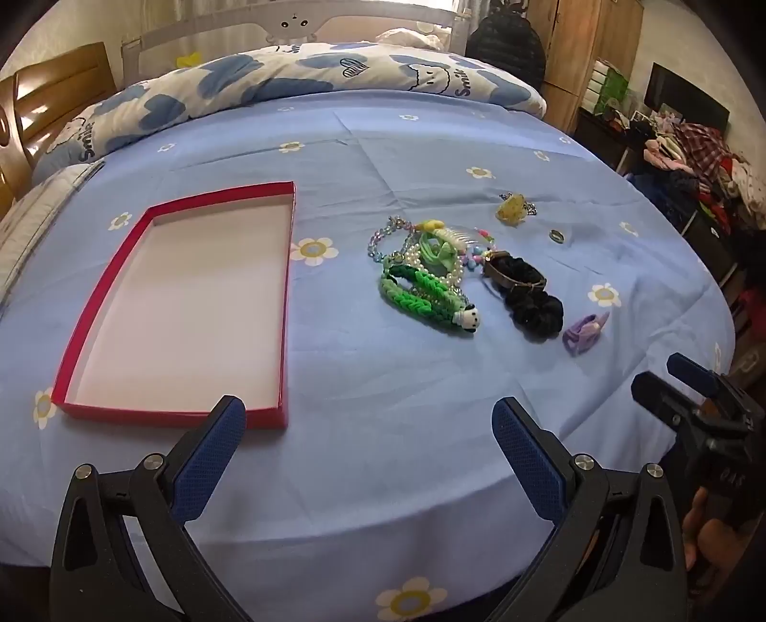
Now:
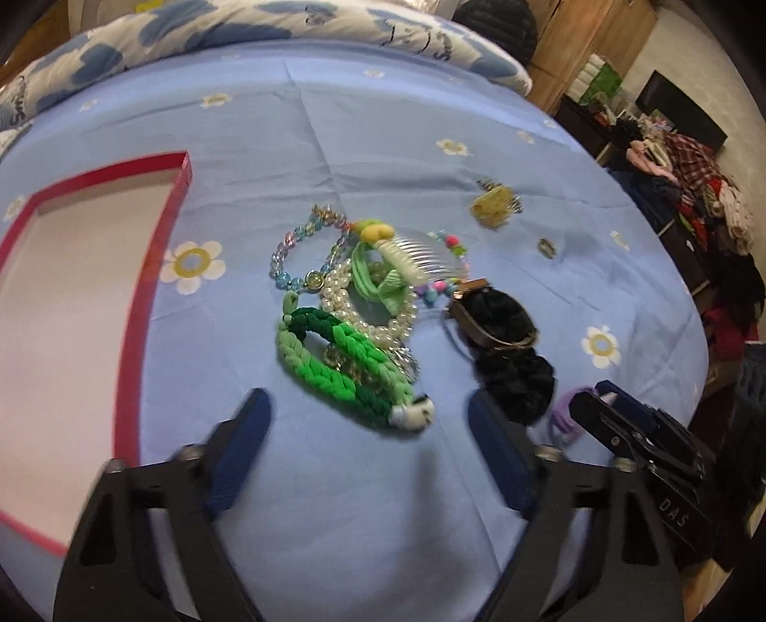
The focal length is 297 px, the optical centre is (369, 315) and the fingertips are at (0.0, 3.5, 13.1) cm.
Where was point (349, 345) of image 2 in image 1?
[425, 281]
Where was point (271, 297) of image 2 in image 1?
[371, 267]
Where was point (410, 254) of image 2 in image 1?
[455, 235]
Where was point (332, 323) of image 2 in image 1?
[413, 270]
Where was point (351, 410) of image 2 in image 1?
[429, 319]
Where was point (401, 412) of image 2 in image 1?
[459, 314]
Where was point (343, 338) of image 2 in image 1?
[421, 277]
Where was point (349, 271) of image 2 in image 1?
[418, 249]
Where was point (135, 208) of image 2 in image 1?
[253, 220]
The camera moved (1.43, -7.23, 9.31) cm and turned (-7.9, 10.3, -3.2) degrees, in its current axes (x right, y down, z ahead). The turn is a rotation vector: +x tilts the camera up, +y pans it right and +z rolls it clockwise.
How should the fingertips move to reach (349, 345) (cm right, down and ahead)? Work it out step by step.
Match in image 1: (425, 281)
Lens distortion: small
Corrected for the turn = (425, 281) rotated by (7.9, -10.3, 3.2) degrees = (375, 241)
Shift in y = 241 - 345 = -104 px
Pixels from centre = 241 - 315 = -74 px
Depth = (focal length * move down - pixels from centre * move ahead) / shift = (297 * (-7.23) - (-74) * 9.31) / (-104) = (-2147.31 - (-688.94)) / (-104) = -1458.37 / (-104) = 14.0 cm
Right of the camera = (x - centre x) * depth / focal length = (349 - 369) * 14.0 / 297 = -0.9 cm
Down from the camera = (y - centre y) * depth / focal length = (345 - 315) * 14.0 / 297 = 1.4 cm
Offset = (right, down, depth) - fingertips = (-0.9, 1.4, 14.0) - (0.0, 3.5, 13.1) = (-0.9, -2.1, 0.9) cm
Between the fingers? maybe
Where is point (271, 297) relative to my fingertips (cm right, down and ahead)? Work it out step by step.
Match in image 1: (371, 267)
Lens distortion: small
Corrected for the turn = (371, 267) rotated by (7.9, -10.3, 3.2) degrees = (320, 221)
Shift in y = 221 - 297 = -76 px
Pixels from centre = 221 - 315 = -94 px
Depth = (focal length * move down - pixels from centre * move ahead) / shift = (297 * (-7.23) - (-94) * 9.31) / (-76) = (-2147.31 - (-875.14)) / (-76) = -1272.17 / (-76) = 16.7 cm
Right of the camera ≈ -5.8 cm
Down from the camera ≈ -1.1 cm
Offset = (right, down, depth) - fingertips = (-5.8, -1.1, 16.7) - (0.0, 3.5, 13.1) = (-5.8, -4.6, 3.6) cm
Between the fingers? no
